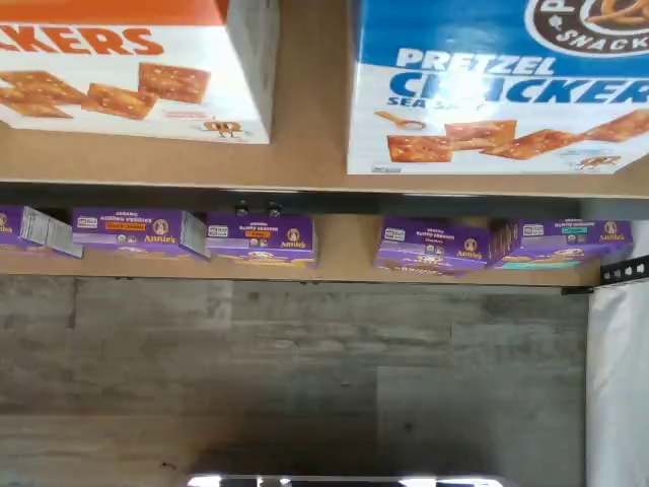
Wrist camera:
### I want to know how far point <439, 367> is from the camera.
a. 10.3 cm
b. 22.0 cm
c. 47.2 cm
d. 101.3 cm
d. 101.3 cm

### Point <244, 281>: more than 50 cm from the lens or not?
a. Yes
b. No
a. Yes

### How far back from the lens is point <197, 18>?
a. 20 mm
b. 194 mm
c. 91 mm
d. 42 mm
b. 194 mm

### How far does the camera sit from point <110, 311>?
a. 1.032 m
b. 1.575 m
a. 1.032 m

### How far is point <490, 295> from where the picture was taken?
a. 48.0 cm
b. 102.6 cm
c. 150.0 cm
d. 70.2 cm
b. 102.6 cm

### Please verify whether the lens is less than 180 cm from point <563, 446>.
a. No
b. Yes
b. Yes

